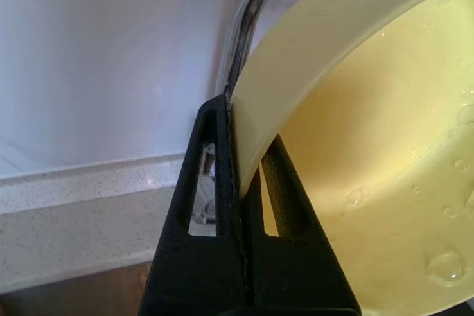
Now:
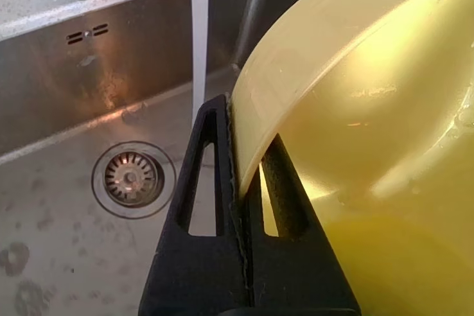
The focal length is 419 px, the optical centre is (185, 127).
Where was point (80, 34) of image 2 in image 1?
hidden
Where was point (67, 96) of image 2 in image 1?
hidden
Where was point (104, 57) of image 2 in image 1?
hidden
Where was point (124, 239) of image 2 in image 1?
out of view
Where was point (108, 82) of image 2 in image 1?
hidden
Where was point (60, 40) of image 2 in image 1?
hidden
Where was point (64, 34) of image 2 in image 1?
hidden
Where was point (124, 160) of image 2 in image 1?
out of view
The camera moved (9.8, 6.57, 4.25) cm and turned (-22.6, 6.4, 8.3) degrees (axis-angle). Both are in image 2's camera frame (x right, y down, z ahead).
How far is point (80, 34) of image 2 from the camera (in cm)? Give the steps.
Same point in image 1: hidden, so can't triangulate
Estimated depth ~ 48.7 cm
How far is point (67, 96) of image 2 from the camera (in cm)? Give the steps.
Same point in image 1: hidden, so can't triangulate
Estimated depth ~ 56.4 cm
